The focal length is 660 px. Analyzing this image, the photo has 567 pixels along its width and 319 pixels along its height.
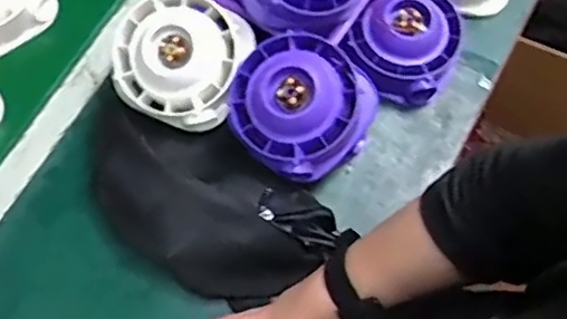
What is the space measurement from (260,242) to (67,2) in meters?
0.691

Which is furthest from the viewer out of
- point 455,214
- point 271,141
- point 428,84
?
point 428,84

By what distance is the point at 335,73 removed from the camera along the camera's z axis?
64.1cm

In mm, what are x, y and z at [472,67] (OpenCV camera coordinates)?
(219, -107, 780)

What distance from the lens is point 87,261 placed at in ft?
2.245

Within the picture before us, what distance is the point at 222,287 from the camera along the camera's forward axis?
66.7 centimetres

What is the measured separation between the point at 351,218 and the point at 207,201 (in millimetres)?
164

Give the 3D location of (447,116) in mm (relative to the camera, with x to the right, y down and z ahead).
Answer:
(183, -49, 753)

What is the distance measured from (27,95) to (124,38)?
0.505m

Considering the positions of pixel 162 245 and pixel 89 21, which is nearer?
pixel 162 245

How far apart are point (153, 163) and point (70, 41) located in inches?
22.23

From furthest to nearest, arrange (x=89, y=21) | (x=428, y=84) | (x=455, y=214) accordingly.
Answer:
1. (x=89, y=21)
2. (x=428, y=84)
3. (x=455, y=214)

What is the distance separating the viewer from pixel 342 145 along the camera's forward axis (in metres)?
0.647

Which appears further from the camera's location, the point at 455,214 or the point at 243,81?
the point at 243,81

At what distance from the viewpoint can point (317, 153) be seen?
0.644 m

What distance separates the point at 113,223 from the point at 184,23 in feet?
0.733

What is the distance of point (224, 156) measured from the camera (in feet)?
2.246

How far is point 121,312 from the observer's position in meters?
0.671

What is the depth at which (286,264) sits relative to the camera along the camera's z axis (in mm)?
656

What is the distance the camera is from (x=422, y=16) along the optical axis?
73.2 centimetres

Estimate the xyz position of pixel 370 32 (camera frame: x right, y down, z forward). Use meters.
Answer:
(0.094, -0.139, 0.725)

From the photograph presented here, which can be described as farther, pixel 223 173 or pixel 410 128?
pixel 410 128

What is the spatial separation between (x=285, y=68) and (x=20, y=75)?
637 millimetres
